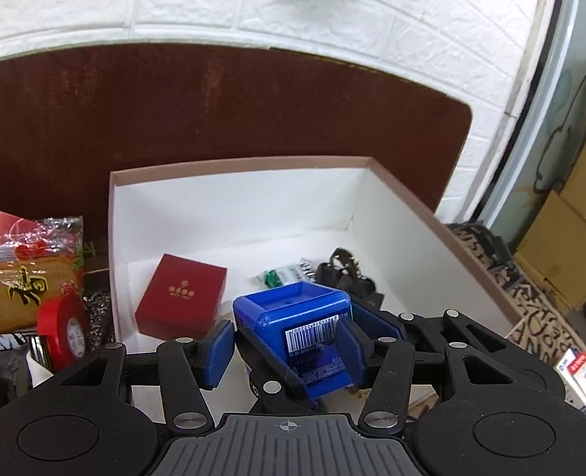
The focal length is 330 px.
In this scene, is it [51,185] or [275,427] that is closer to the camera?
[275,427]

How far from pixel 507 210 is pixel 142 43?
3.310 ft

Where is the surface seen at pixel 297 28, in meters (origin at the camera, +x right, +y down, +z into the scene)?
(0.006, -0.222, 0.294)

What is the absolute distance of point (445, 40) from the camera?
1.252ft

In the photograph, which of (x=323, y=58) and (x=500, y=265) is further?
(x=500, y=265)

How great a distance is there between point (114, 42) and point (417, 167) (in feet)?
1.380

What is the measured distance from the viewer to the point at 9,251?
0.621 ft

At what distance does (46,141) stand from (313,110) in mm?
267

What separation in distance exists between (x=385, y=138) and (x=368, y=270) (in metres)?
0.172

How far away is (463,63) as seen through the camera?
425 mm

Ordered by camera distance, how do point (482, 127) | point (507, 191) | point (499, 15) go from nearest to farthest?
point (499, 15) → point (482, 127) → point (507, 191)

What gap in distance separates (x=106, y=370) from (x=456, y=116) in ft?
1.686

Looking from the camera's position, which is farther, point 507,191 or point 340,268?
point 507,191

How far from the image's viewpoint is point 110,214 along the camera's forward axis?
0.719ft

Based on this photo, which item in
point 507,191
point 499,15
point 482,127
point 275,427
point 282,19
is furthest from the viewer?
point 507,191

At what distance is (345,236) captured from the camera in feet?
1.465

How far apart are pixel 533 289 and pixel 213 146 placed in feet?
1.882

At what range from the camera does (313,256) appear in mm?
405

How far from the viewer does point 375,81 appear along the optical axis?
0.335 metres

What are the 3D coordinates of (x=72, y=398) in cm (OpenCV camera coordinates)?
(-5.3, 3.8, 5.8)

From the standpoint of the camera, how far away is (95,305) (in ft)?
0.805

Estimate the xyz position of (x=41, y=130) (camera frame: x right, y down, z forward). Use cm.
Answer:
(-21.8, -9.6, 20.9)

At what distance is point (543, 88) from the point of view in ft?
1.727
